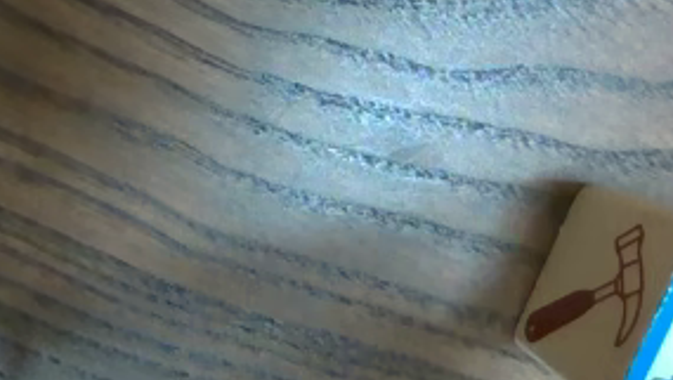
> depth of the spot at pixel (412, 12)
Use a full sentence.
Along the camera's viewing axis, the spot at pixel (412, 12) is 0.125 m out.
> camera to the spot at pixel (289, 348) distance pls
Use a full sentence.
The spot at pixel (289, 348) appears at a camera distance of 0.129 m.
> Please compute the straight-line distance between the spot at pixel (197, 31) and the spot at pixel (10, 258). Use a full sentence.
The segment joining the spot at pixel (197, 31) and the spot at pixel (10, 258) has a length of 0.046 m.
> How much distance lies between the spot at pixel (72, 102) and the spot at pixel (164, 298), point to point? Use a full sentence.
Going straight from the spot at pixel (72, 102) to the spot at pixel (164, 298) covers 0.034 m.
